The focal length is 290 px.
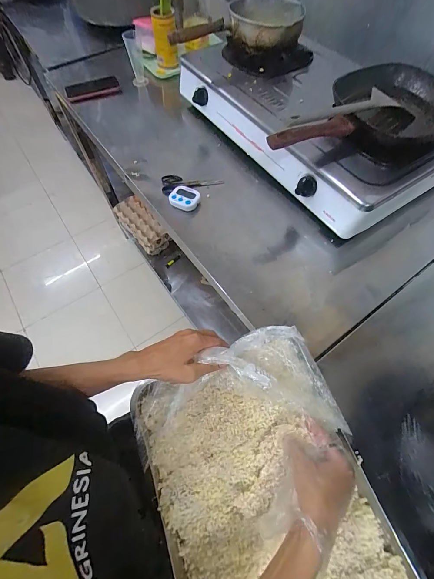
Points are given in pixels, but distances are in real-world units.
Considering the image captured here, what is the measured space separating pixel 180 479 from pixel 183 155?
2.724 ft

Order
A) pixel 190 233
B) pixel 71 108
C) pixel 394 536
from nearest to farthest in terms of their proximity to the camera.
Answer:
pixel 394 536 → pixel 190 233 → pixel 71 108

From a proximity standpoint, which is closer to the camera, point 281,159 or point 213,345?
point 213,345

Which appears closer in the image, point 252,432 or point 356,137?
point 252,432

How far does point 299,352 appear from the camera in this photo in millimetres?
470

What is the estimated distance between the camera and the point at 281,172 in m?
0.678

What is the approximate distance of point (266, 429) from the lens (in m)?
0.437

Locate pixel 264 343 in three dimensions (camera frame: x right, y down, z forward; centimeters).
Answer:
(7.6, 8.5, 46.7)

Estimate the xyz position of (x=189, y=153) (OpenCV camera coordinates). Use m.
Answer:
(-0.083, -0.415, 0.890)

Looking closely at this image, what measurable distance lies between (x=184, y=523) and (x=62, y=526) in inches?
7.65

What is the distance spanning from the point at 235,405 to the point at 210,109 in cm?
75.4

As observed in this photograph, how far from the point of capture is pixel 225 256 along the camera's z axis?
0.857 metres

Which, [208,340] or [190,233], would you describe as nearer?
[208,340]

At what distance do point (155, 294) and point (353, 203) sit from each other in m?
1.196

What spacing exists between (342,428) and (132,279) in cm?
138.6

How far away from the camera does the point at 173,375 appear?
381mm

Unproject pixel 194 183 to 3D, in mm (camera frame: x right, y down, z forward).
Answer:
(-57, -271, 752)

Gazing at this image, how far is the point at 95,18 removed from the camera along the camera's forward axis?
122.1 cm

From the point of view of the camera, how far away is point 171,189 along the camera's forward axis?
73.1 cm

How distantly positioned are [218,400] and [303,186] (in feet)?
1.521

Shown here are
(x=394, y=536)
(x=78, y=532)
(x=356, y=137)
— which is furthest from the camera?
(x=356, y=137)

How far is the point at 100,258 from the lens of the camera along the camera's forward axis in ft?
5.749

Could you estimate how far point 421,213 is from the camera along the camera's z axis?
0.765m
